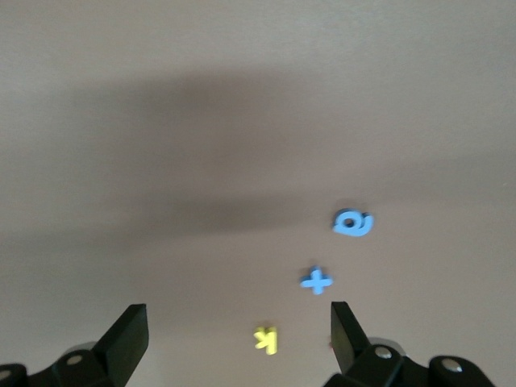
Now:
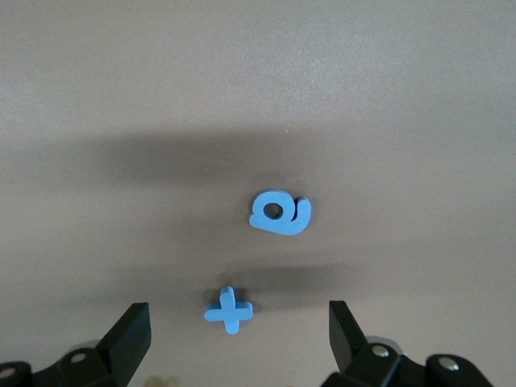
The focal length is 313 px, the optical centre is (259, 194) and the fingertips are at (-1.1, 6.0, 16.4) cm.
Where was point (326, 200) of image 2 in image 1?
[382, 214]
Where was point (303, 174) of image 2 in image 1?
[366, 199]
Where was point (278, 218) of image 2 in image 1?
[351, 227]
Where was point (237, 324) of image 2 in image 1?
[321, 288]
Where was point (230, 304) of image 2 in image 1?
[318, 276]
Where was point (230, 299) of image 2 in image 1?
[318, 274]
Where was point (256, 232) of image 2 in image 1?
[337, 235]
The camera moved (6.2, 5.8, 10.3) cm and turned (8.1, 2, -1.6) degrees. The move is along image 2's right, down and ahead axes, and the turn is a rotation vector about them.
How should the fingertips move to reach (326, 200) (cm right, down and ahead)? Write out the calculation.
In image 1: (382, 214)
Lens distortion: small
Without the rotation = (382, 214) rotated by (-8.1, -2, 1.6) degrees = (371, 262)
Disparity in y = 262 - 200 = 62 px
Pixels from centre = 262 - 194 = 68 px
Depth = (focal length * move down - pixels from centre * move ahead) / disparity = (313 * 5.8 - 68 * 10.3) / 62 = (1815.4 - 700.4) / 62 = 1115 / 62 = 18.0 cm
Right of the camera = (x - centre x) * depth / focal length = (326 - 259) * 18.0 / 313 = 3.9 cm
Down from the camera = (y - centre y) * depth / focal length = (200 - 194) * 18.0 / 313 = 0.3 cm
From the fingertips = (right, down, depth) - fingertips = (3.9, 0.3, 18.0) - (-1.1, 6.0, 16.4) = (5.0, -5.7, 1.6) cm
Would the fingertips close on that exact spot? no
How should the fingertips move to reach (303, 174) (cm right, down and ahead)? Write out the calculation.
In image 1: (366, 199)
Lens distortion: small
Without the rotation = (366, 199) rotated by (-8.1, -2, 1.6) degrees = (354, 246)
Disparity in y = 246 - 174 = 72 px
Pixels from centre = 246 - 194 = 52 px
Depth = (focal length * move down - pixels from centre * move ahead) / disparity = (313 * 5.8 - 52 * 10.3) / 72 = (1815.4 - 535.6) / 72 = 1279.8 / 72 = 17.8 cm
Right of the camera = (x - centre x) * depth / focal length = (303 - 259) * 17.8 / 313 = 2.5 cm
Down from the camera = (y - centre y) * depth / focal length = (174 - 194) * 17.8 / 313 = -1.1 cm
From the fingertips = (right, down, depth) - fingertips = (2.5, -1.1, 17.8) - (-1.1, 6.0, 16.4) = (3.6, -7.1, 1.4) cm
Would the fingertips close on that exact spot? no
